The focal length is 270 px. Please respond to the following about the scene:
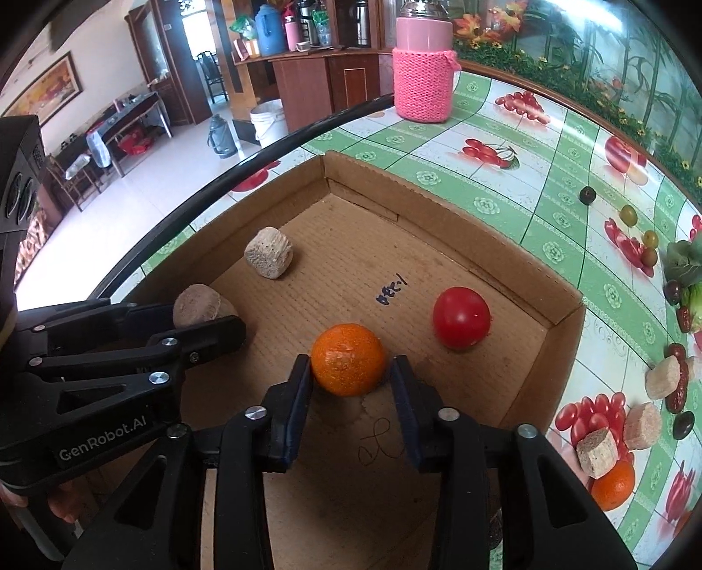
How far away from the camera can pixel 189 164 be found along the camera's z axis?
71.94 inches

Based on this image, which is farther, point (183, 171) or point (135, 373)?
point (183, 171)

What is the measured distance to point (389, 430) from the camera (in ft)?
0.371

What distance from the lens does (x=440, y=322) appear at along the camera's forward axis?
0.401 feet

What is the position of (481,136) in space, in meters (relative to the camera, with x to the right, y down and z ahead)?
(0.166, -0.194, 0.265)

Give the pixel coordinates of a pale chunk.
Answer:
(269, 259)

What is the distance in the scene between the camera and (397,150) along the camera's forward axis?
9.67 inches

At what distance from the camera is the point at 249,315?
15.2cm

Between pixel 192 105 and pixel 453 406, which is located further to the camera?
pixel 192 105

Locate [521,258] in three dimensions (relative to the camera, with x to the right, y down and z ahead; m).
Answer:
(0.091, -0.018, 0.120)

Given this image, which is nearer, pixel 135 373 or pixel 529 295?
pixel 135 373

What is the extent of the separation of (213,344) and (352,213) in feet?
0.438

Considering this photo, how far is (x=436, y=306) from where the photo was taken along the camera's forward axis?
12.7 cm

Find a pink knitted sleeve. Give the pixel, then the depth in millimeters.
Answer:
[424, 83], 235 millimeters

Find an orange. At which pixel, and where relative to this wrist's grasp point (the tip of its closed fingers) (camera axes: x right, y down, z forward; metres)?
(349, 358), offset (-0.001, -0.011, -0.024)

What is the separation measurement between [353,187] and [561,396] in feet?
0.590

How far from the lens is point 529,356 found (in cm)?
12.5

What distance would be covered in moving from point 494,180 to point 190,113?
12.338ft

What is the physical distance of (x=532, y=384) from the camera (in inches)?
4.26

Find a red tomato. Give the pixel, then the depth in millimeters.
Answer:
(461, 317), 115 millimeters

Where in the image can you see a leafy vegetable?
(685,263)

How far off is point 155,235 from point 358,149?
8.53 inches
